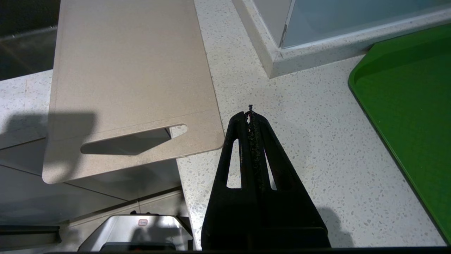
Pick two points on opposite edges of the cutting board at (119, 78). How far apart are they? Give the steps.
Real span ≈ 24.6 cm
Edge pixels: (51, 93), (206, 60)
Apparent span = √((206 - 51)² + (93 - 60)²) = 158 px
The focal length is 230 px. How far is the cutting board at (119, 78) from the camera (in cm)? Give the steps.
Depth = focal length × real span / apparent span = 230 × 24.6 / 158 = 35.8 cm
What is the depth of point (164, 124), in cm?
32.2
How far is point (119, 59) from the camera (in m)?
0.373
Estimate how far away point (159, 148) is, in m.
0.306
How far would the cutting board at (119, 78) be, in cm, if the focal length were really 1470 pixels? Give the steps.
Depth = focal length × real span / apparent span = 1470 × 24.6 / 158 = 228.9 cm
